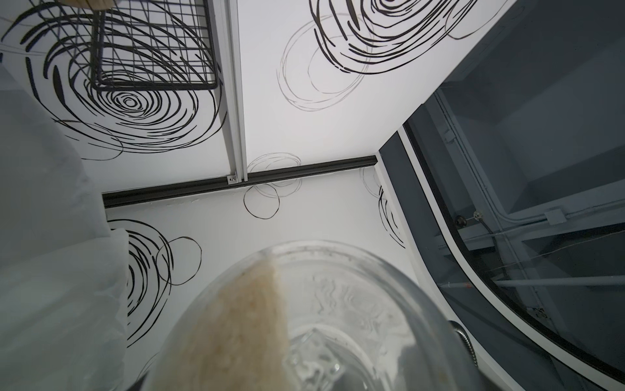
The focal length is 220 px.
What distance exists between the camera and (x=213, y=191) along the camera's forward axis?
69.4cm

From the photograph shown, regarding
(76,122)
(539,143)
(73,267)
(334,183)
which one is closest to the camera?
(73,267)

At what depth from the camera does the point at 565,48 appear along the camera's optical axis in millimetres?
1589

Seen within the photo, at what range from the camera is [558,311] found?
1.478 metres

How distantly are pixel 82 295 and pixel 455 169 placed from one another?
8.340 feet

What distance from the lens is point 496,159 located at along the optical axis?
1.982 metres

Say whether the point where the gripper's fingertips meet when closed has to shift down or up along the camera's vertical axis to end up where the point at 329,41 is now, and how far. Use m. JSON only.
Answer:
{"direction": "up", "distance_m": 0.311}

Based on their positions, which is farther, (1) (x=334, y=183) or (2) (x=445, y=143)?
(2) (x=445, y=143)

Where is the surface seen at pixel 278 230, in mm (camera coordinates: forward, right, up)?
(705, -102, -98)

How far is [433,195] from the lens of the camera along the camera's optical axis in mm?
1854

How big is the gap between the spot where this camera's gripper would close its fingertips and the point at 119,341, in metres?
0.161

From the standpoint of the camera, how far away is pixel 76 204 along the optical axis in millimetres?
151

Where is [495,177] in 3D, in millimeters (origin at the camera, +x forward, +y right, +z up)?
(1901, 1623, 172)

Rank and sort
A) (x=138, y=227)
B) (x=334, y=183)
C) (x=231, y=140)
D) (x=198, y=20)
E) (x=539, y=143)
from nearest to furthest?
(x=198, y=20) < (x=231, y=140) < (x=138, y=227) < (x=334, y=183) < (x=539, y=143)

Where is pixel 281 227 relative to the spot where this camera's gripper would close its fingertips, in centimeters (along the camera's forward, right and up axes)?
(61.4, -9.4, -4.0)

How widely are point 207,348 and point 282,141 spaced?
58.4cm

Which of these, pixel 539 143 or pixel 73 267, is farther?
pixel 539 143

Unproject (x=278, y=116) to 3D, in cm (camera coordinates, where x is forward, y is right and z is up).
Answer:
(51.9, -7.7, 18.2)

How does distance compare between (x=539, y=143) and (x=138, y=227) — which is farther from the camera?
(x=539, y=143)

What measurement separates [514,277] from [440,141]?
1281mm

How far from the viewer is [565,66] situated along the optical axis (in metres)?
1.611

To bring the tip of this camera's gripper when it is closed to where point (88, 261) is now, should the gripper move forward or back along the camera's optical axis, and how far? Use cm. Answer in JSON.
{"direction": "forward", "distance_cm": 6.1}

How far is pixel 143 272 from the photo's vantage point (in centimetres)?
57.6

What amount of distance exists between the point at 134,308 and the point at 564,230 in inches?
91.37

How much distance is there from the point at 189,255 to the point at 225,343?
632 mm

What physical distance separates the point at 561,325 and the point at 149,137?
2.472 m

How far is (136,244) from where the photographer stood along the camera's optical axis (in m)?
0.594
